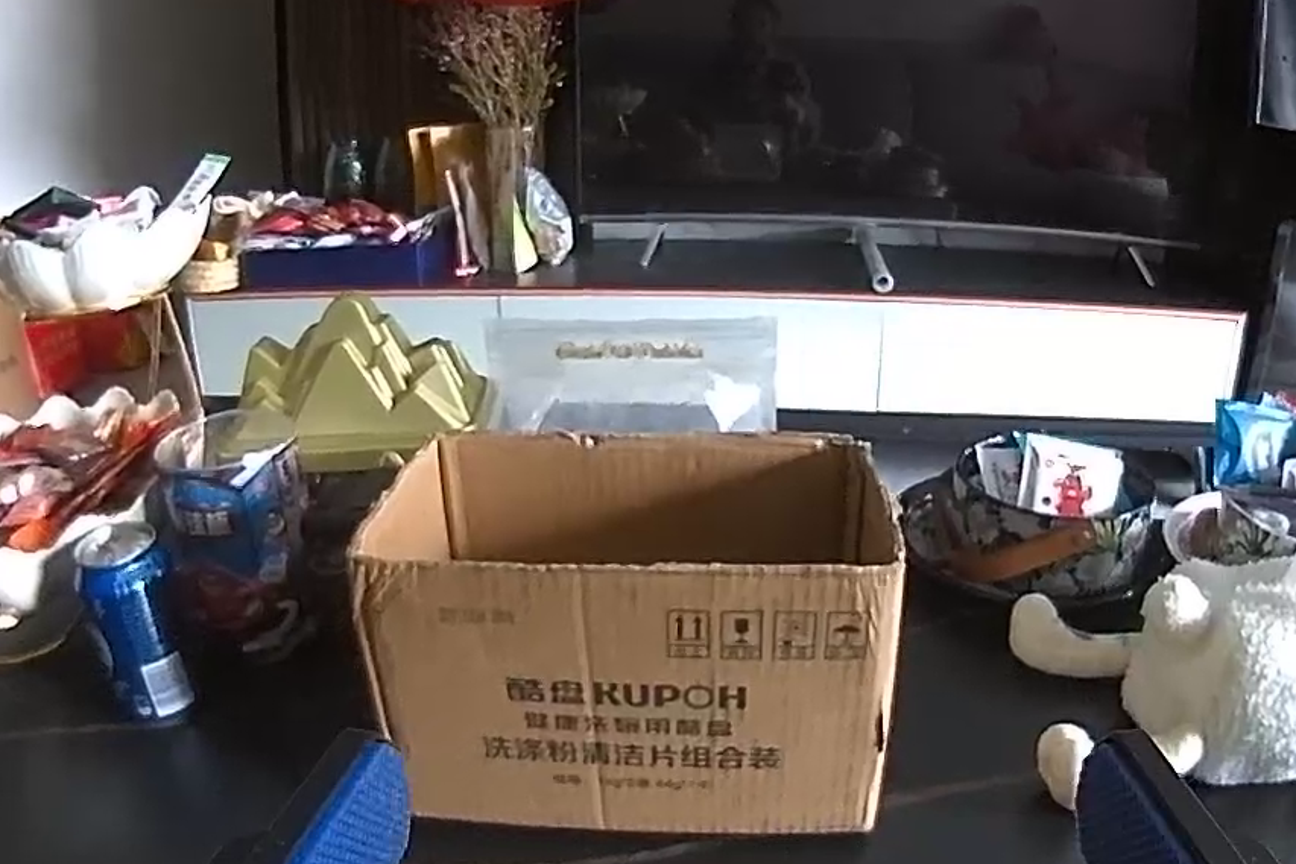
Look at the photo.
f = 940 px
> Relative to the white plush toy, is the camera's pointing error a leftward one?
yes
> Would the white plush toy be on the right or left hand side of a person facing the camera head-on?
left
